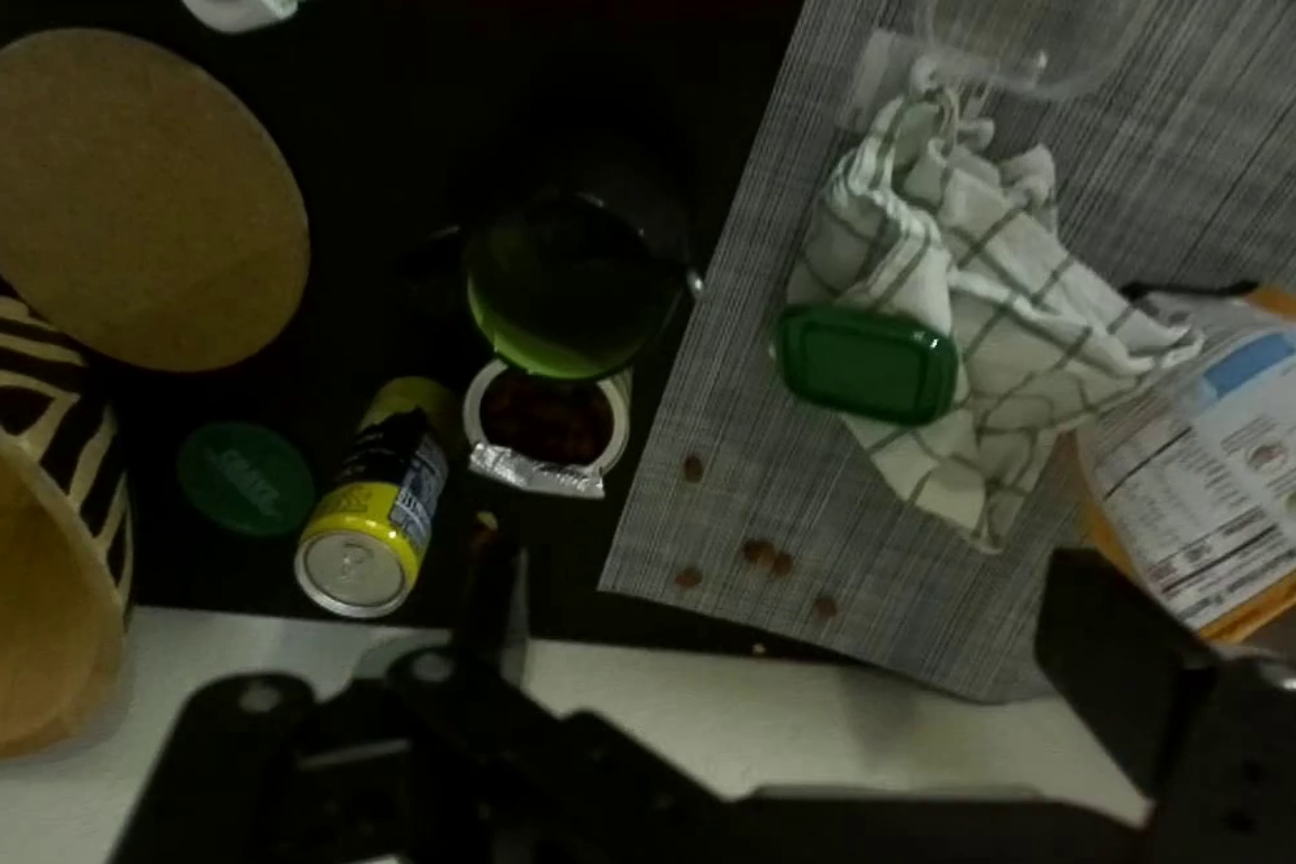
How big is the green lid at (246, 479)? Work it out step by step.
Actual size: about 8.6 cm
Edge pixels: (178, 479), (311, 479)
Size in pixels = 311 - 178 = 133 px
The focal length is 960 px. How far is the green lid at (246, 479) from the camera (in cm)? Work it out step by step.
Depth = focal length * actual size / size in pixels = 960 * 8.6 / 133 = 62.1 cm
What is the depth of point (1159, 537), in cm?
41.6
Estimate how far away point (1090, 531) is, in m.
0.471
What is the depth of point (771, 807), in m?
0.095
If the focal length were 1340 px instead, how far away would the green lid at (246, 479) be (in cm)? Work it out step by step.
Depth = focal length * actual size / size in pixels = 1340 * 8.6 / 133 = 86.6 cm
